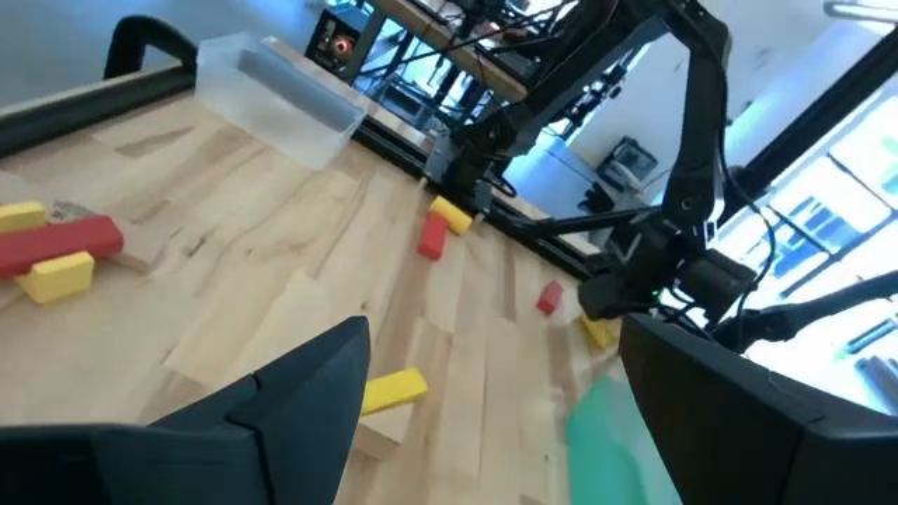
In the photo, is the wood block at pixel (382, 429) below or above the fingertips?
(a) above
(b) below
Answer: (b) below
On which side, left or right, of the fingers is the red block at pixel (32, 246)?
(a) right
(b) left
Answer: (b) left
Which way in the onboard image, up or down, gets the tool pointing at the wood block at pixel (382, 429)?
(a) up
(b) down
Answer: (b) down
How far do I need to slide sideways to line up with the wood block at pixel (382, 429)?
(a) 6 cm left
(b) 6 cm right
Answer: (a) 6 cm left
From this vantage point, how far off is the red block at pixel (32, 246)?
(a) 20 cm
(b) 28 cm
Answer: (b) 28 cm
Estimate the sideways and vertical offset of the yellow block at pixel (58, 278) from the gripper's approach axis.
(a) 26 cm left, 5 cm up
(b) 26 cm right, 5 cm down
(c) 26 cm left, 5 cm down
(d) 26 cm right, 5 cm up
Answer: (c) 26 cm left, 5 cm down
